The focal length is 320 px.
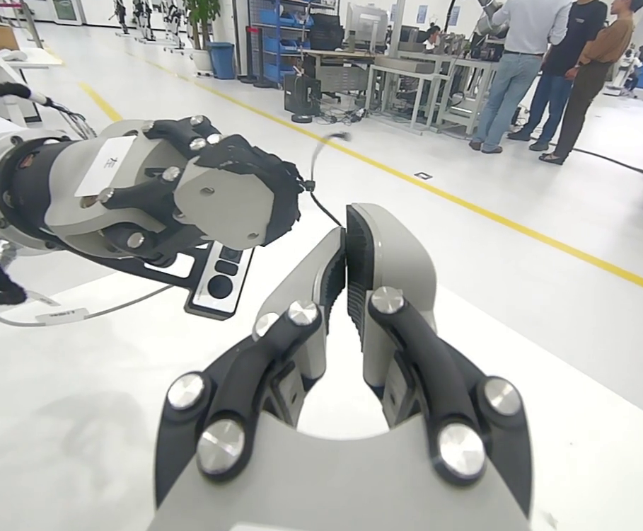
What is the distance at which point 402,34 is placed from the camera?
151.44 inches

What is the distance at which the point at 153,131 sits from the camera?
0.530 feet

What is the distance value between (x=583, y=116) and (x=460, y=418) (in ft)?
12.623

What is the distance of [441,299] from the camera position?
47.7 centimetres

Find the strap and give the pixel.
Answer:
(323, 206)

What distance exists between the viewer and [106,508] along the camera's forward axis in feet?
0.909

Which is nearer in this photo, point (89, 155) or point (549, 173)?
point (89, 155)

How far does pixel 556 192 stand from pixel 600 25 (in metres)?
1.567

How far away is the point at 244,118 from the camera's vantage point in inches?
134.52

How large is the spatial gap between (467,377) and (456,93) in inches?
176.30

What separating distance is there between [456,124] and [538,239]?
2559 millimetres

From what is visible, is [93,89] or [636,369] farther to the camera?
[93,89]

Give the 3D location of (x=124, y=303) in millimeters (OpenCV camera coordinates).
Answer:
(-251, 44, 434)

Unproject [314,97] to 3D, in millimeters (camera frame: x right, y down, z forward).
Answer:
(-78, -2060, 3606)

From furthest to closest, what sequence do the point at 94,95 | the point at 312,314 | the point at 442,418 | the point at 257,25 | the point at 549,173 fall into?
the point at 257,25
the point at 94,95
the point at 549,173
the point at 312,314
the point at 442,418

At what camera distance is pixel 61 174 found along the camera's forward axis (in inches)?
6.59

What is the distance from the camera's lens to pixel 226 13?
4.157m

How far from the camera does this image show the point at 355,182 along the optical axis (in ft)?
7.826
